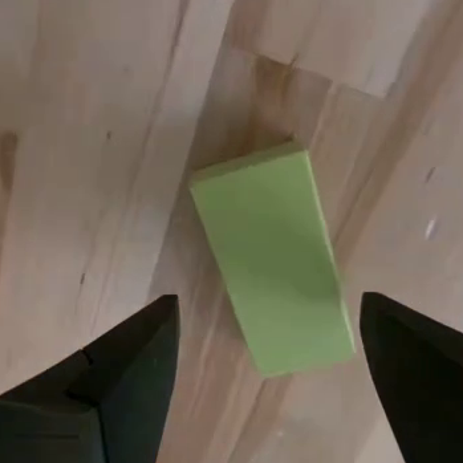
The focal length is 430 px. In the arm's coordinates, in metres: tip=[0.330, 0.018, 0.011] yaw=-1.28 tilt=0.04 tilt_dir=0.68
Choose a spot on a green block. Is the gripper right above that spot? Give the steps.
Green block: at (255, 194)
Spot straight below the gripper: (276, 299)
Gap right in the image ≈ -0.006 m
Gap up in the image ≈ 0.028 m
Image right, in the arm's axes = (cos(yaw), sin(yaw)) = (cos(-1.28), sin(-1.28)) = (0.287, -0.958)
Image up, in the arm's axes = (-sin(yaw), cos(yaw)) = (0.958, 0.287)
Move = gap right × image right + gap up × image up = -0.006 × (0.287, -0.958) + 0.028 × (0.958, 0.287) = (0.025, 0.014) m
New position = tip + move = (0.330, 0.018) + (0.025, 0.014) = (0.355, 0.032) m
Distance to move = √(0.025² + 0.014²) = 0.029 m
Lined up (within 0.02 m)? 0.029 ≥ 0.02, so no
